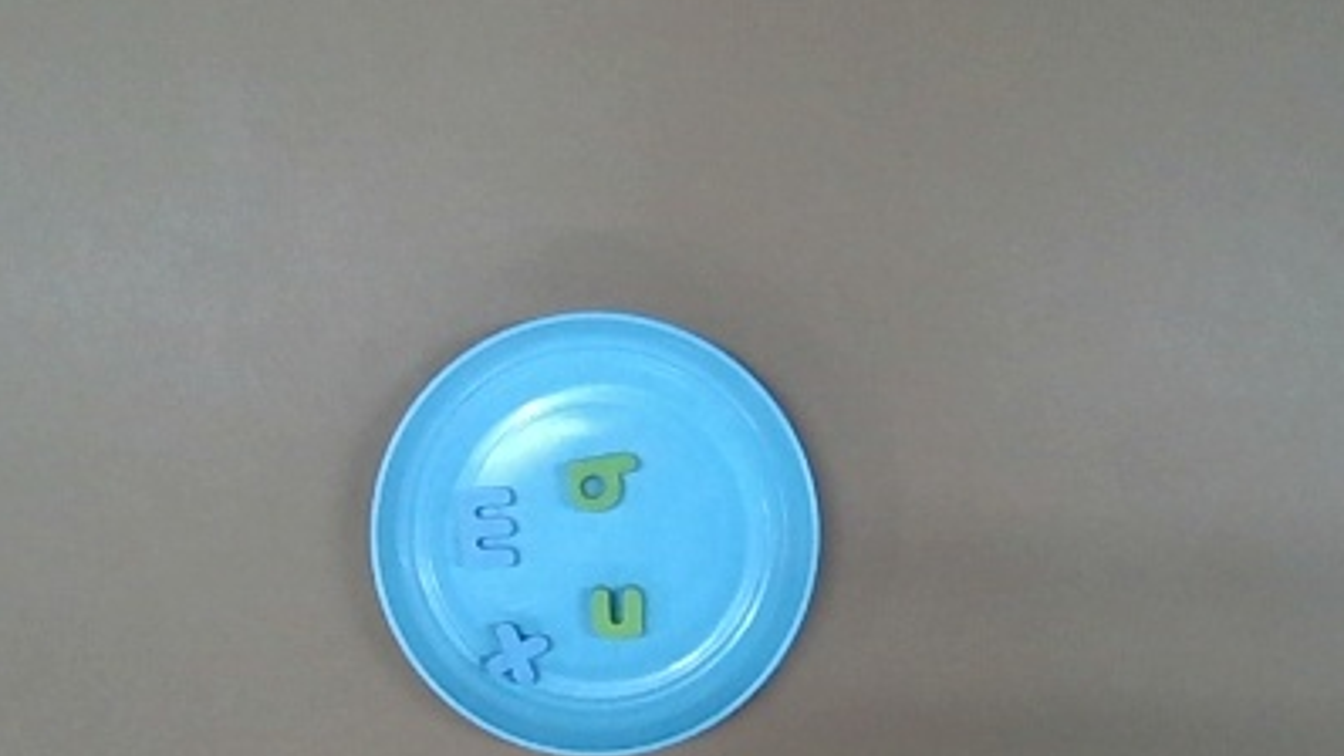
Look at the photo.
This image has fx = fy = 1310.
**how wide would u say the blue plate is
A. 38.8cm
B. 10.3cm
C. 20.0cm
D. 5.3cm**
C.

